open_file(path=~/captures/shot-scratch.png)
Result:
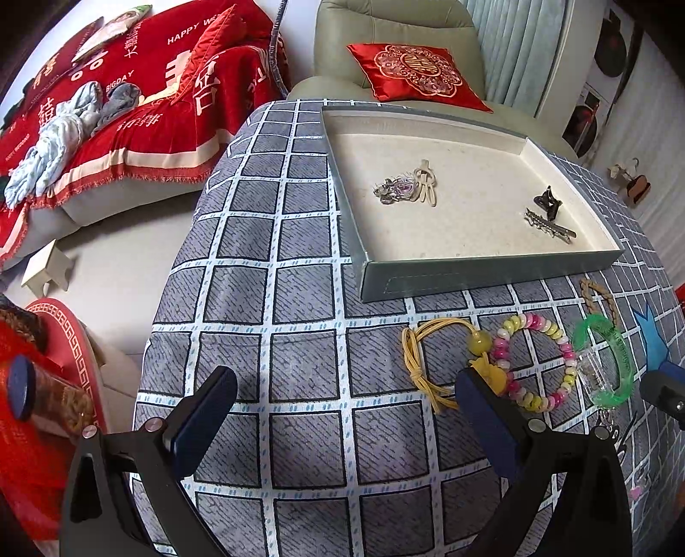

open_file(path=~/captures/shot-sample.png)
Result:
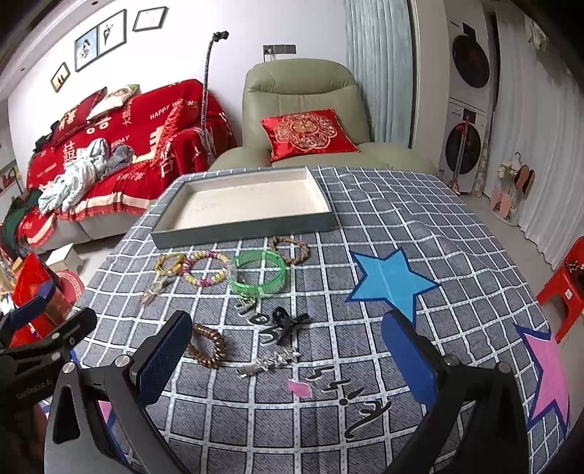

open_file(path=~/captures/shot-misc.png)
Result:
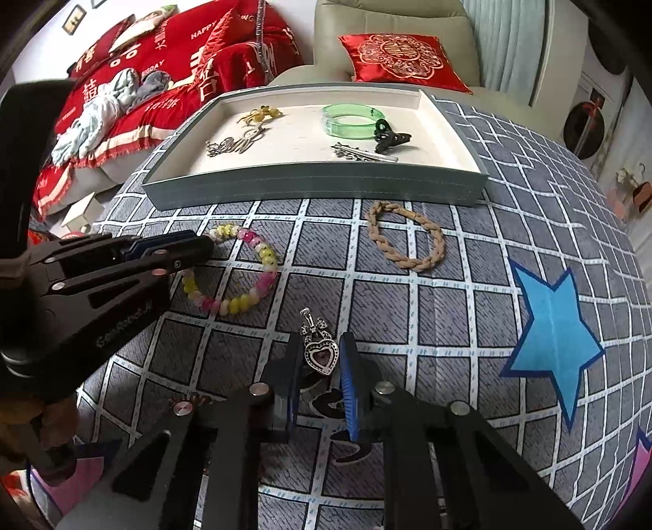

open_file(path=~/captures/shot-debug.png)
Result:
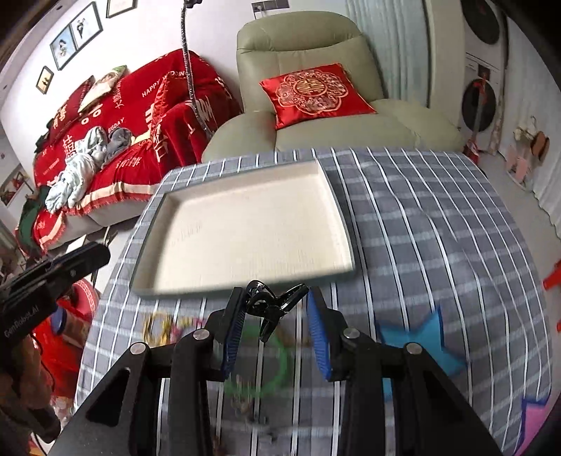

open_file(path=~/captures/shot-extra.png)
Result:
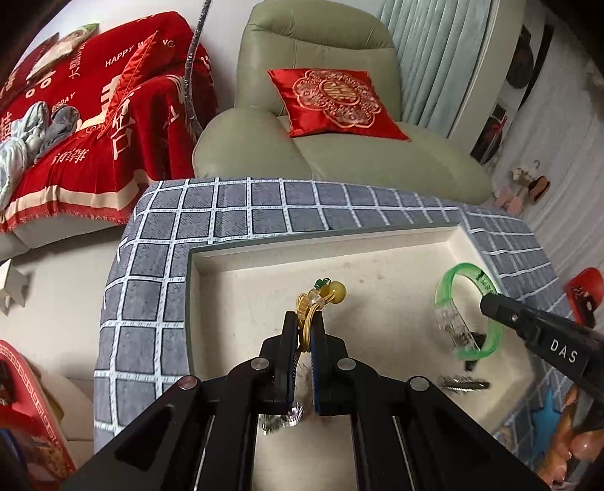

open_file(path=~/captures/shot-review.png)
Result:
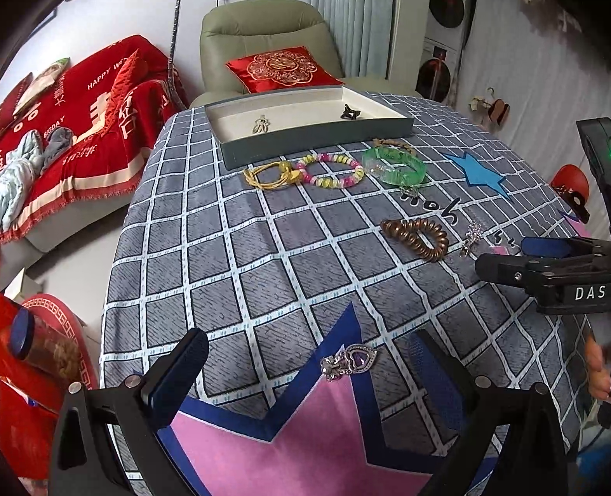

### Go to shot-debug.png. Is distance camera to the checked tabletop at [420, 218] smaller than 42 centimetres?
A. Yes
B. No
A

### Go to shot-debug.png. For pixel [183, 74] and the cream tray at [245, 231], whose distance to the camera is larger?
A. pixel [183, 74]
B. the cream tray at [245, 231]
A

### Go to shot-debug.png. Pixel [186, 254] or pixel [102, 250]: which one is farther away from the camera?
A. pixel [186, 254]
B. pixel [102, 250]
A

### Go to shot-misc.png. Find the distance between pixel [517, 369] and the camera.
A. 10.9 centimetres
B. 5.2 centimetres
A

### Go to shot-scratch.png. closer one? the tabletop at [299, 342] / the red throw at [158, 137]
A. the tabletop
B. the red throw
A

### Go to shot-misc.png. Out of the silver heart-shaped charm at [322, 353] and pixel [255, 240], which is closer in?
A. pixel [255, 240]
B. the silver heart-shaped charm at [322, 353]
B

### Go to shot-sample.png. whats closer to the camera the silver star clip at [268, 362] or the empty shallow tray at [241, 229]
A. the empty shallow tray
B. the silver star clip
B

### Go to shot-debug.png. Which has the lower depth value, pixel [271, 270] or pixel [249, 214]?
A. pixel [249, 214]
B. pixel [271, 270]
B

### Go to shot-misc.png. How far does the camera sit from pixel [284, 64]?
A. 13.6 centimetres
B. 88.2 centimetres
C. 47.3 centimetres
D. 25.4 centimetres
B

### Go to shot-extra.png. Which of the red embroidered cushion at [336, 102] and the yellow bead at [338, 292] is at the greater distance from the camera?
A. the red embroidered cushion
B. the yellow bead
A

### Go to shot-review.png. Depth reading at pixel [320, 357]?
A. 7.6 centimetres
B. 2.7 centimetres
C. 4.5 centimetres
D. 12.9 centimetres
D

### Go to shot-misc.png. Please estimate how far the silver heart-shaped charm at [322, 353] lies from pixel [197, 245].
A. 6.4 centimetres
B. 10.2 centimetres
B

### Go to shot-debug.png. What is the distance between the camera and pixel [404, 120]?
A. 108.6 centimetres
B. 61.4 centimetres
B

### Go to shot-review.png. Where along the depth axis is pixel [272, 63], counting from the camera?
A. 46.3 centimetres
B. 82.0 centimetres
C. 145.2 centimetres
B

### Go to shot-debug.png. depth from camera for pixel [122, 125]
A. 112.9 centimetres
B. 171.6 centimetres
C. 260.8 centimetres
A

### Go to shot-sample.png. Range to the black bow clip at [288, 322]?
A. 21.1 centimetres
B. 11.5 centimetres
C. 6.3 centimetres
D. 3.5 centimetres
A

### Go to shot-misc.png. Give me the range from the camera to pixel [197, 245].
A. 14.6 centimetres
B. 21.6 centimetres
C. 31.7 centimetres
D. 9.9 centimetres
A

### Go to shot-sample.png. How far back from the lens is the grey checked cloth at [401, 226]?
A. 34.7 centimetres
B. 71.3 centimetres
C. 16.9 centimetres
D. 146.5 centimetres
A

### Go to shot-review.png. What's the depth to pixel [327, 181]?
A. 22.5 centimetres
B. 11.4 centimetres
A

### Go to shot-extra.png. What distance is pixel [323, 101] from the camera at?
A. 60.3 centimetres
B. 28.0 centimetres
A

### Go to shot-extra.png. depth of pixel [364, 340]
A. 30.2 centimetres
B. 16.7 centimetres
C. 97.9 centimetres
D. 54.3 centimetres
B

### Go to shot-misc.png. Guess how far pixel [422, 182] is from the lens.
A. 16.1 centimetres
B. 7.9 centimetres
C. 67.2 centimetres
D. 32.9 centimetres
A

